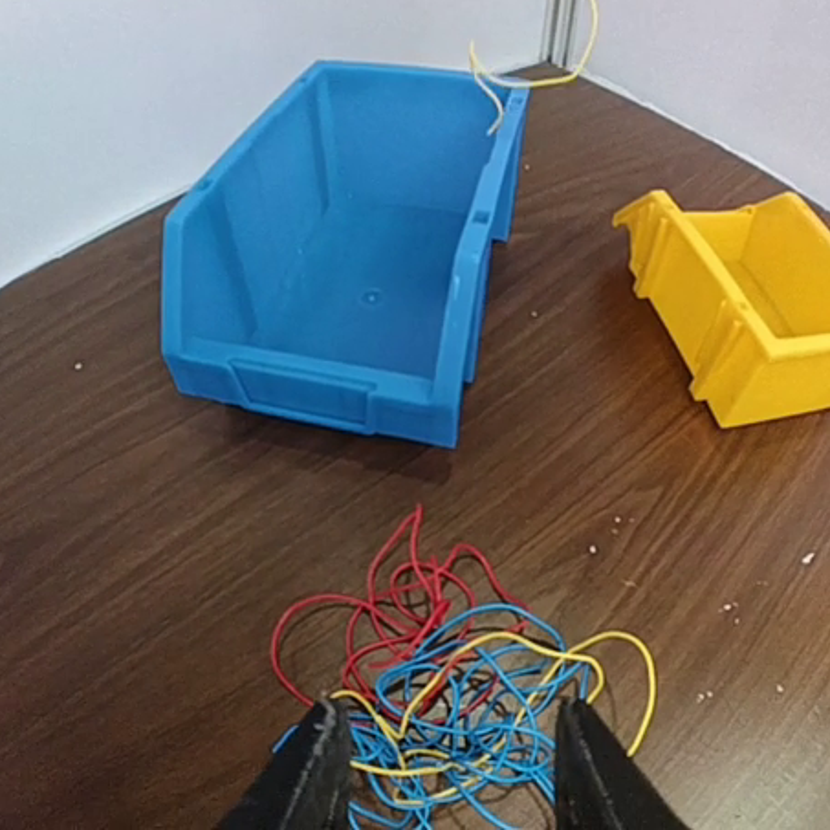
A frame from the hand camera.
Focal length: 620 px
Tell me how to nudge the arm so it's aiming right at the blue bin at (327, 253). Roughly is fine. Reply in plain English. Roughly 9 centimeters left and 1 centimeter up.
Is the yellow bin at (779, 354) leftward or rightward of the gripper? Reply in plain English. Going by the photo, right.
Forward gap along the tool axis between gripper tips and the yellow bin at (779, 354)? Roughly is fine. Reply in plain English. 20 centimeters forward.
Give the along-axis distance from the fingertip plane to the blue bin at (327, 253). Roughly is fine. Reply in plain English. Still 36 centimeters.
